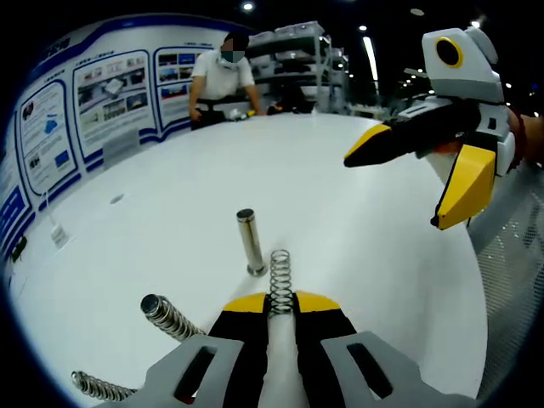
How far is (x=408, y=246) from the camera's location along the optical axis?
0.146 m

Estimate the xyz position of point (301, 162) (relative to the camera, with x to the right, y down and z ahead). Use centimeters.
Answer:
(4.8, -8.9, 34.3)

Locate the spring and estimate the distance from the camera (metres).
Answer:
(280, 274), 0.135 metres

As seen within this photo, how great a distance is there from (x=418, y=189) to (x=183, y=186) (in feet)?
1.362

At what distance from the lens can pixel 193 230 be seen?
189 mm

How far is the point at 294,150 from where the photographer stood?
420 mm

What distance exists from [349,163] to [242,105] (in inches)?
58.46

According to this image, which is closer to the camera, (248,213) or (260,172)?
(248,213)

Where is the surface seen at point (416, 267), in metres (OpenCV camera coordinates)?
(0.130, 0.055, 0.125)

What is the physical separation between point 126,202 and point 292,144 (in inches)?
16.58

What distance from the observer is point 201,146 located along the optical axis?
54.1cm

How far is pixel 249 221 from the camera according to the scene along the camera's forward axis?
0.363ft

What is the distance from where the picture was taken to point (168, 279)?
0.133m

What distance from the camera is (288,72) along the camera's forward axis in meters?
1.800

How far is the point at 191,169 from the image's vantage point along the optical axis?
35.7 centimetres

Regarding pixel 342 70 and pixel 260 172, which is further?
pixel 342 70

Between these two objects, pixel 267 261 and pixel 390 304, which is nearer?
pixel 390 304

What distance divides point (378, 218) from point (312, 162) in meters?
0.190
